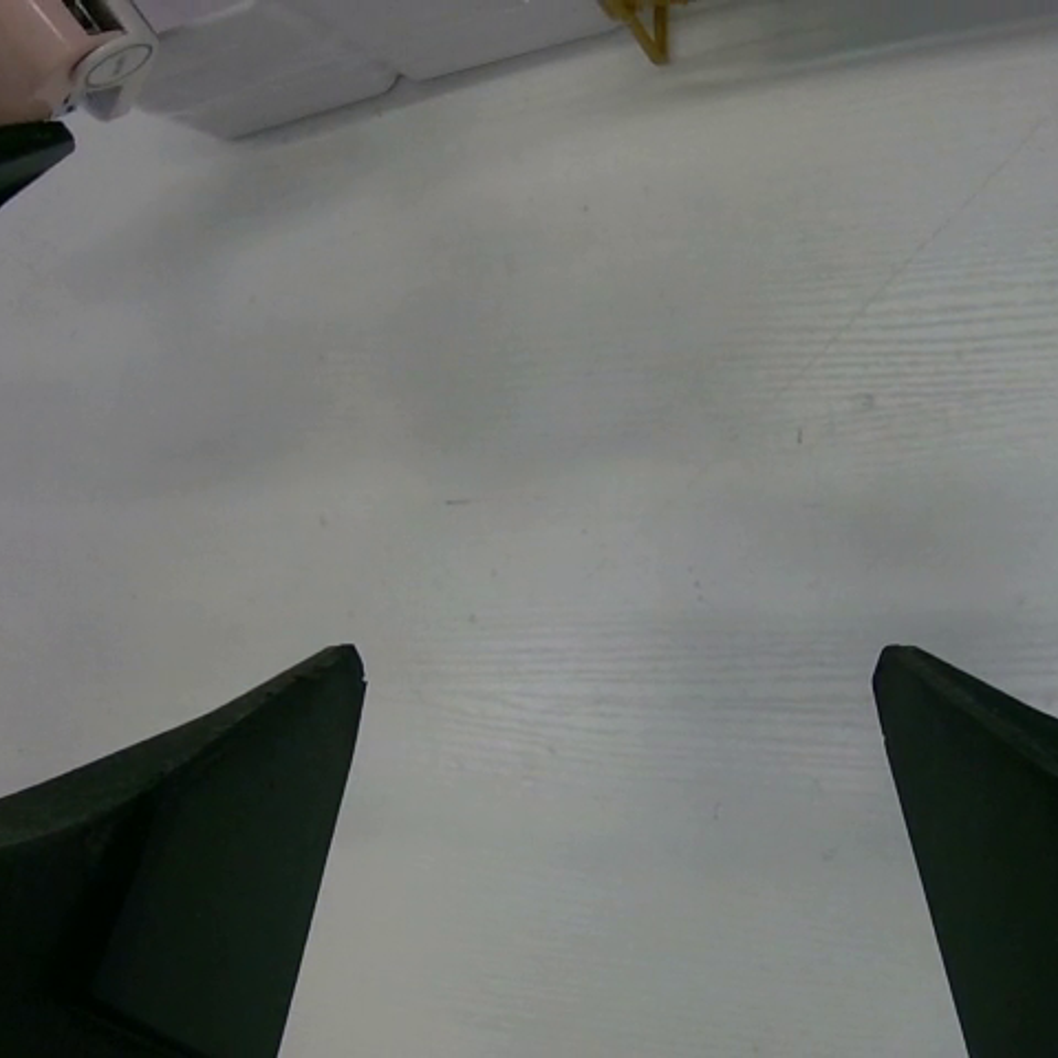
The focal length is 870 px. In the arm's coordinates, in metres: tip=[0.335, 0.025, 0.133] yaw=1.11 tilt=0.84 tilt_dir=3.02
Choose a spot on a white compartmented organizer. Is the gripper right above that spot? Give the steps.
White compartmented organizer: pixel (247, 67)
Spot straight below the gripper: (778, 578)
Error right in the picture ≈ -0.165 m
Error up in the picture ≈ 0.171 m
Picture right, in the arm's axes = (cos(yaw), sin(yaw)) = (cos(1.11), sin(1.11)) = (0.445, 0.896)
Picture up, in the arm's axes = (-sin(yaw), cos(yaw)) = (-0.896, 0.445)
Move = error right × picture right + error up × picture up = -0.165 × (0.445, 0.896) + 0.171 × (-0.896, 0.445) = (-0.227, -0.072) m
Goal = tip + move = (0.335, 0.025) + (-0.227, -0.072) = (0.108, -0.047) m
Distance to move = √((-0.227)² + (-0.072)²) = 0.238 m
Lined up (within 0.02 m)? 0.238 ≥ 0.02, so no
